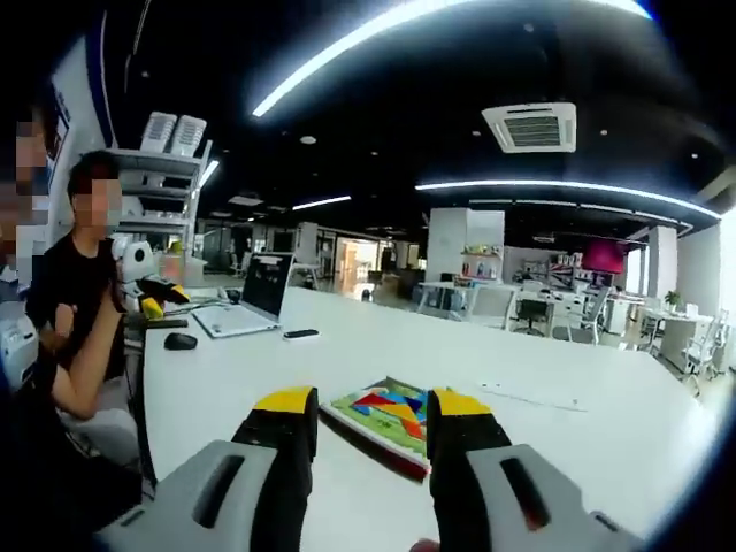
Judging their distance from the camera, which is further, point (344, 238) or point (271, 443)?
point (344, 238)

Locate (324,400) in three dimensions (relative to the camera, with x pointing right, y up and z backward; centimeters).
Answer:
(-8.4, -22.3, -39.5)

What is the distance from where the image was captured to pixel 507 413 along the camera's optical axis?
1.148 ft

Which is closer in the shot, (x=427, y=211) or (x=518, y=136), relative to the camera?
(x=518, y=136)

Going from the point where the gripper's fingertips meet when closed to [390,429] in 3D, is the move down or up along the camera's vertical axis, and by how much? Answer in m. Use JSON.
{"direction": "down", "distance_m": 0.159}

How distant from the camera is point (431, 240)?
17.787ft

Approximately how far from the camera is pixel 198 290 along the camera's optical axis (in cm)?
125.7

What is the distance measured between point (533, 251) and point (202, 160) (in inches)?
233.96

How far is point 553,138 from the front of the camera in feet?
5.282

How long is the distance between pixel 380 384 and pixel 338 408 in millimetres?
117

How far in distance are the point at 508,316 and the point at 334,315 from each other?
1.672 m

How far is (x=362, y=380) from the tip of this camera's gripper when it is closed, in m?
0.403

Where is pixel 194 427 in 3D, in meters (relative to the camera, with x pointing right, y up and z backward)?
(-0.258, -0.220, -0.235)

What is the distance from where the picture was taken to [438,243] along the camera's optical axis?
5315 millimetres

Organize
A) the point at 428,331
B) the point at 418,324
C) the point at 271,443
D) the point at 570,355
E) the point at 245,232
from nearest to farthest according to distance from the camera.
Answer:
the point at 271,443 < the point at 570,355 < the point at 428,331 < the point at 418,324 < the point at 245,232

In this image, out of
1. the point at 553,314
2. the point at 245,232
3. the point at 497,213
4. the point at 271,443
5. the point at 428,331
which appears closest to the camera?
the point at 271,443

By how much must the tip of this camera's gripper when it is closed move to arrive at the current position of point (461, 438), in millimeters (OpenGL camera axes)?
(20, -1, 61)

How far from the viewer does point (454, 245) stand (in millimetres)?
5083

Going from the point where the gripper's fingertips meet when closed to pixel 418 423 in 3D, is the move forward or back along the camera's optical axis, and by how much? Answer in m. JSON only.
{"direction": "forward", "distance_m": 0.182}

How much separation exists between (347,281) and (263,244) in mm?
2164

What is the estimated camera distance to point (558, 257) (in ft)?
14.083

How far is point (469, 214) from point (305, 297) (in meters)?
3.677

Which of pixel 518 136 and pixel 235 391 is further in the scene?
pixel 518 136

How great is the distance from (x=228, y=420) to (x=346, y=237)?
5.319 metres

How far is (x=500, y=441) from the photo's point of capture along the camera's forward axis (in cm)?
6.0

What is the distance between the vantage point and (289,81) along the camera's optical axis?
5.138 ft

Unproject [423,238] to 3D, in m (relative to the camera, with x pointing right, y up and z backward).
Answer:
(1.273, 0.940, -5.739)
